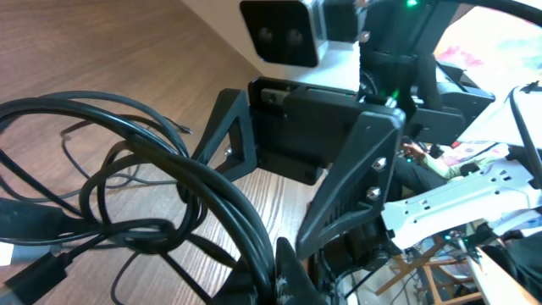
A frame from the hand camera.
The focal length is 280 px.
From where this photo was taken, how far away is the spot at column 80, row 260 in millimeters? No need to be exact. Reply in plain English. The distance between the camera and the spot at column 80, row 260 comes out to 281 millimetres.
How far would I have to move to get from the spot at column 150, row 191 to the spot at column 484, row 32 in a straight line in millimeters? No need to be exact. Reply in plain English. The real-world distance between the spot at column 150, row 191 and the spot at column 484, row 32 is approximately 2661 millimetres.
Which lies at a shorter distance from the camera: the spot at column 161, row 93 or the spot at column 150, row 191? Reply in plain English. Of the spot at column 161, row 93 and the spot at column 150, row 191, nearest the camera position is the spot at column 150, row 191.
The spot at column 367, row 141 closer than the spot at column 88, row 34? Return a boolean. True
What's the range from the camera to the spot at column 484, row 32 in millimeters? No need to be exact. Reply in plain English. The spot at column 484, row 32 lies at roughly 2079 millimetres from the camera.
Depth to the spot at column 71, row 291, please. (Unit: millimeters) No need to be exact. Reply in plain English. The camera sees the spot at column 71, row 291 at a depth of 263 millimetres.
